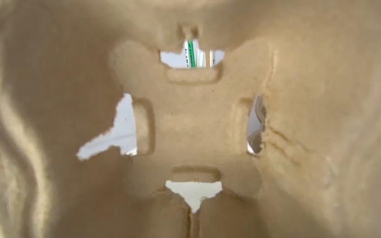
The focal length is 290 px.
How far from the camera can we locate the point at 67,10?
0.213 feet

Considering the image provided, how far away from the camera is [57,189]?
0.248ft

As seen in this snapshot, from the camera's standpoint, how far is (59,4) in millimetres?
63

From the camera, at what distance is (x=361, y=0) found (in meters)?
0.06

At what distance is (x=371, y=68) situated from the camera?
0.06 meters

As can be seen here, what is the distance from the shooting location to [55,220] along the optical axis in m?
0.08

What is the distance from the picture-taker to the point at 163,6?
0.06 meters

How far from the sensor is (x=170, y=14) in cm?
6.4

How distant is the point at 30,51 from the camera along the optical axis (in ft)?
0.21
